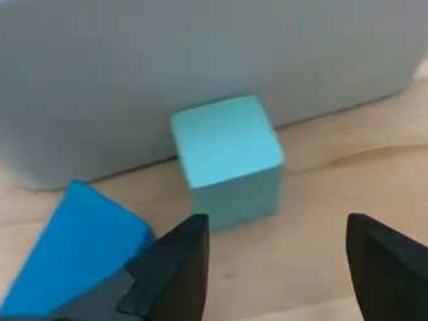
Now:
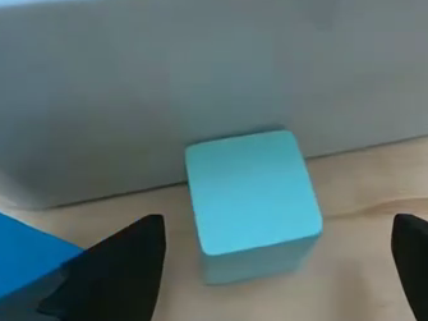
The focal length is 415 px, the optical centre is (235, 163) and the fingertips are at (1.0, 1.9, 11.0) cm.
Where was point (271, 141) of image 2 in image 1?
[239, 104]
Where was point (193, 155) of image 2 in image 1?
[177, 121]
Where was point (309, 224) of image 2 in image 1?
[271, 157]
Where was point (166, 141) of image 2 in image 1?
[155, 110]
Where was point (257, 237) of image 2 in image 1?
[232, 172]
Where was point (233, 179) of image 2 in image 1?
[210, 134]
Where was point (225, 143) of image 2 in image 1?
[202, 109]
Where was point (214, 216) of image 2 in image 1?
[198, 161]
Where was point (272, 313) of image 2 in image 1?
[257, 249]
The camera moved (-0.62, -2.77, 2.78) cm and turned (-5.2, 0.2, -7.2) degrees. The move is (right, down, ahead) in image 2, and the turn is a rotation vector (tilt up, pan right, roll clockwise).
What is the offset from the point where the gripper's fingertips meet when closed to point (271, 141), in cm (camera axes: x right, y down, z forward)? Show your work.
In image 1: (239, 104)
Lens distortion: small
With the camera's turn undone = (239, 104) rotated by (5.2, -0.2, 7.2) degrees = (247, 66)
Disparity in y = 66 − 141 = -75 px
Pixels from centre = 66 − 163 = -97 px
Depth = (focal length × move down − pixels from centre × move ahead) / disparity = (415 × (-2.77) − (-97) × 2.78) / (-75) = (-1149.55 − (-269.66)) / (-75) = -879.89 / (-75) = 11.7 cm
Right of the camera = (x − centre x) × depth / focal length = (271 − 235) × 11.7 / 415 = 1.0 cm
Down from the camera = (y − centre y) × depth / focal length = (141 − 163) × 11.7 / 415 = -0.6 cm
From the fingertips = (right, down, depth) − fingertips = (1.0, -0.6, 11.7) − (1.0, 1.9, 11.0) = (0.0, -2.5, 0.7) cm
Between the fingers? no
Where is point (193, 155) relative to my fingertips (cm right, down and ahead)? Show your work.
In image 1: (177, 121)
Lens distortion: small
With the camera's turn undone = (177, 121) rotated by (5.2, -0.2, 7.2) degrees = (183, 75)
Disparity in y = 75 − 155 = -80 px
Pixels from centre = 75 − 163 = -88 px
Depth = (focal length × move down − pixels from centre × move ahead) / disparity = (415 × (-2.77) − (-88) × 2.78) / (-80) = (-1149.55 − (-244.64)) / (-80) = -904.91 / (-80) = 11.3 cm
Right of the camera = (x − centre x) × depth / focal length = (193 − 235) × 11.3 / 415 = -1.1 cm
Down from the camera = (y − centre y) × depth / focal length = (155 − 163) × 11.3 / 415 = -0.2 cm
From the fingertips = (right, down, depth) − fingertips = (-1.1, -0.2, 11.3) − (1.0, 1.9, 11.0) = (-2.1, -2.1, 0.3) cm
Between the fingers? no
